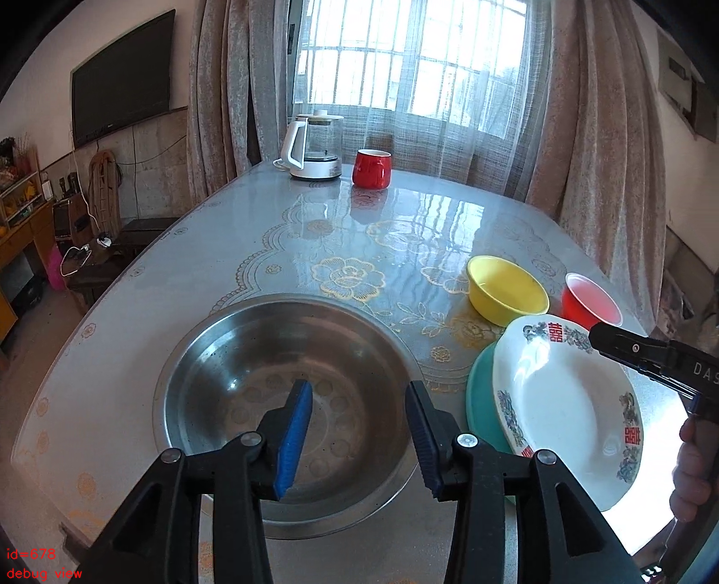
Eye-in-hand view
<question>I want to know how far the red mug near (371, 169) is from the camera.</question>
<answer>55.5 centimetres</answer>
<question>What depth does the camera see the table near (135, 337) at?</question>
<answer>22.6 centimetres</answer>
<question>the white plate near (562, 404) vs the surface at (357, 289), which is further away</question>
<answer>the surface at (357, 289)</answer>
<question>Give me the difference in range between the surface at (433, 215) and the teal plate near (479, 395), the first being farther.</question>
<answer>31.8 centimetres</answer>
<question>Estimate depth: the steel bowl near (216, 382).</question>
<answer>18.7 centimetres</answer>
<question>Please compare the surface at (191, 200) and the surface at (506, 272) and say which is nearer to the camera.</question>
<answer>the surface at (506, 272)</answer>
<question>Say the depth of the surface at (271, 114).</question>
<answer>80.2 centimetres</answer>
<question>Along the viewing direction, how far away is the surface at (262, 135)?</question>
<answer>84.5 centimetres</answer>
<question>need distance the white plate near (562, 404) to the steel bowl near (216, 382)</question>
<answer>30.2 centimetres</answer>
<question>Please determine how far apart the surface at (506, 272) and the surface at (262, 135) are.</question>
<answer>97.9 centimetres</answer>
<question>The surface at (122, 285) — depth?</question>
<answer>28.2 centimetres</answer>
